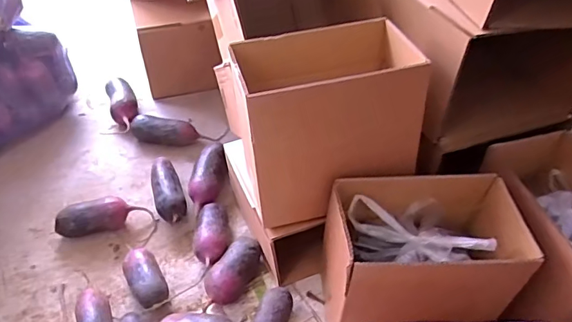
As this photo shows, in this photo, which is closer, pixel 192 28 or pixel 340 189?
pixel 340 189

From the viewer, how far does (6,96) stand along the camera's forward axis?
1.01 meters

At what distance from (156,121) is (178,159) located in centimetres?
10.2

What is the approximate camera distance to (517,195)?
2.244 feet

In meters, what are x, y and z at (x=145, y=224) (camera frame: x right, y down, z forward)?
(-0.284, 0.128, 0.950)

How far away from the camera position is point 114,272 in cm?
87.8

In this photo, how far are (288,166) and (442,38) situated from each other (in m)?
0.30

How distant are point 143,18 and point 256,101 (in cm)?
73.7

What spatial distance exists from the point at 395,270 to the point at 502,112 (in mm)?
654

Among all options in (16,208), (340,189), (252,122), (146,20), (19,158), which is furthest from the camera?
(146,20)

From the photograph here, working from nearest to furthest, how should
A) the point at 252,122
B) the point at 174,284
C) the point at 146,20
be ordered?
the point at 252,122, the point at 174,284, the point at 146,20

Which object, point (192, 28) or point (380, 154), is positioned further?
point (192, 28)

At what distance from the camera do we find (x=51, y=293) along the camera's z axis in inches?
33.26

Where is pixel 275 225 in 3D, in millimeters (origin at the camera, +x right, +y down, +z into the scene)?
(-17, 101, 745)

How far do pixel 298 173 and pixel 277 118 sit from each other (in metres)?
0.11

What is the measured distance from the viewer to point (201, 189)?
0.95 m

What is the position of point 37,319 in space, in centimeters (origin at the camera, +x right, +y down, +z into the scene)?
(-43.0, 27.4, 81.6)

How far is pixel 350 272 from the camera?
0.60m

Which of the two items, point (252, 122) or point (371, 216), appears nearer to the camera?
point (252, 122)

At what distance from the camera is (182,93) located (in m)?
1.20

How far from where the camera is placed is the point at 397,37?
71.2 centimetres

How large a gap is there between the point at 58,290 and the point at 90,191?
0.750 feet

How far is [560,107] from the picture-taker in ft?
3.25
